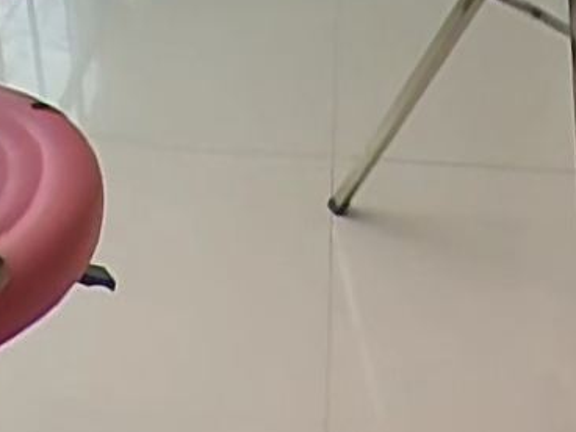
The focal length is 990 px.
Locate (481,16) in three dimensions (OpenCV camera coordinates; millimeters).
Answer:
(316, -327, 1623)

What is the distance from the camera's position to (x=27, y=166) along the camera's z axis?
2.534 ft

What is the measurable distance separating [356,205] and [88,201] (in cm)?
120.8

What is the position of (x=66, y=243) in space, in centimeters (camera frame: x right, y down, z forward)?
(-18.4, 2.3, 81.3)

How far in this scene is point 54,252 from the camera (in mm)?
804

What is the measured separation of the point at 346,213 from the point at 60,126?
120.5cm

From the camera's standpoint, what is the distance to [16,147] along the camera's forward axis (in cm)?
77.4

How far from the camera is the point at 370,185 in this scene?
1.974 metres

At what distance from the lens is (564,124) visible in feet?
6.936

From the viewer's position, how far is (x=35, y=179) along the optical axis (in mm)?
769

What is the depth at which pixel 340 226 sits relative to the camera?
1.942 metres

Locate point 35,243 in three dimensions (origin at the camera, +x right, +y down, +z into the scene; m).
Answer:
(-0.205, 0.022, 0.793)

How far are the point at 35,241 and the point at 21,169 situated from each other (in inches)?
2.39

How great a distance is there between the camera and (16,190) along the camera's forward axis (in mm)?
770

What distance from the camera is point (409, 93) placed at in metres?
1.717

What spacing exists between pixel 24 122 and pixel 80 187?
7.4 cm
